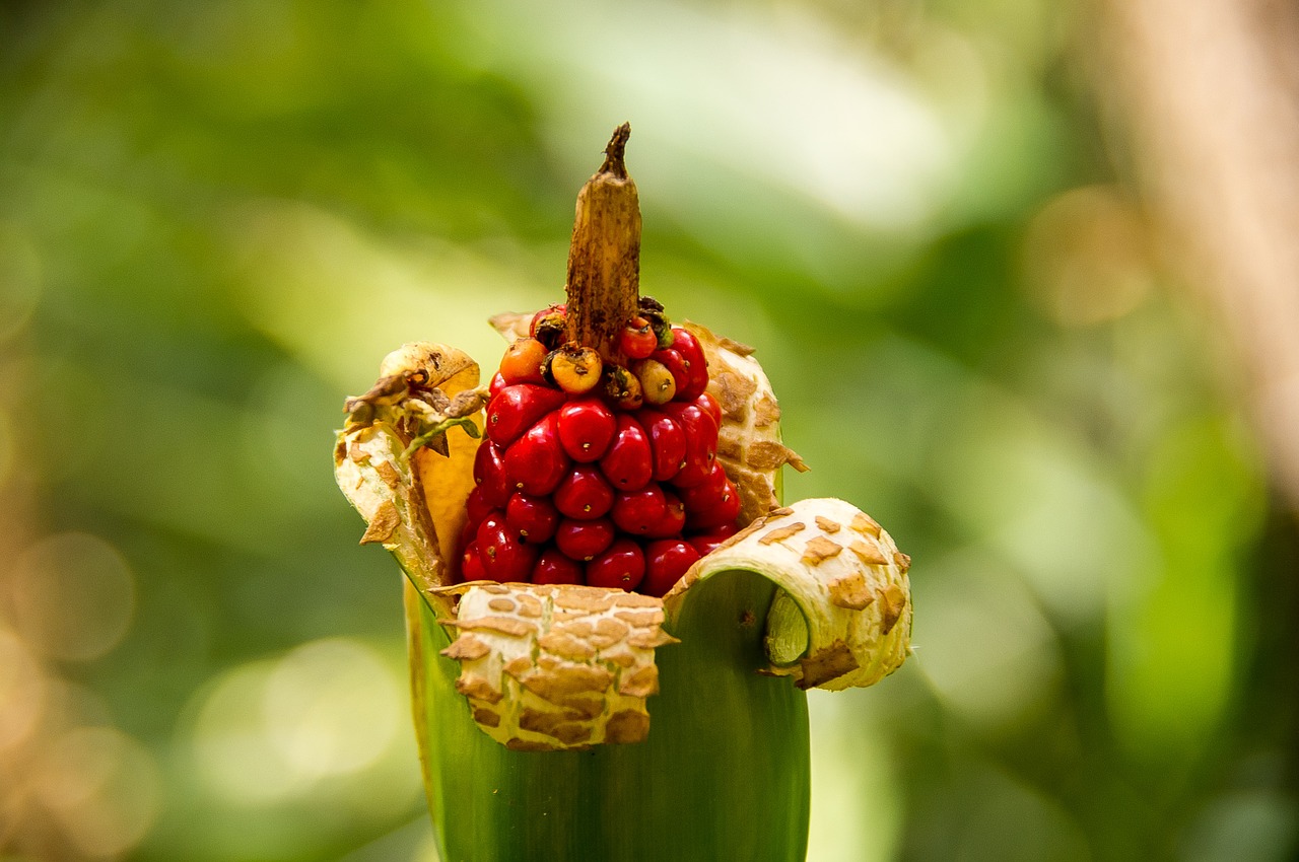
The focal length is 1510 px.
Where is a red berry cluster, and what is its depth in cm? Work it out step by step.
Location: (599, 464)
Opposite edges: (510, 579), (692, 335)
Size in pixels = sqrt((692 - 510)^2 + (579 - 335)^2) = 304 px
Physical size: about 4.6 cm
Depth = focal length * physical size / size in pixels = 1510 * 4.6 / 304 = 22.8 cm
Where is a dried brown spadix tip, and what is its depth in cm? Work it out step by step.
Location: (606, 254)
Opposite edges: (601, 355), (618, 126)
Size in pixels = sqrt((618 - 601)^2 + (355 - 126)^2) = 230 px
Physical size: about 3.4 cm
Depth = focal length * physical size / size in pixels = 1510 * 3.4 / 230 = 22.3 cm
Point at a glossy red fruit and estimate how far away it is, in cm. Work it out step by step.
Location: (694, 443)
Opposite edges: (691, 404), (698, 483)
Size in pixels = sqrt((698 - 691)^2 + (483 - 404)^2) = 79 px
Physical size: about 1.2 cm
Depth = focal length * physical size / size in pixels = 1510 * 1.2 / 79 = 22.9 cm
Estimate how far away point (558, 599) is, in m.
0.208
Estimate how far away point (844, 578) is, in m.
0.207
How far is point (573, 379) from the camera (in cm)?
22.3
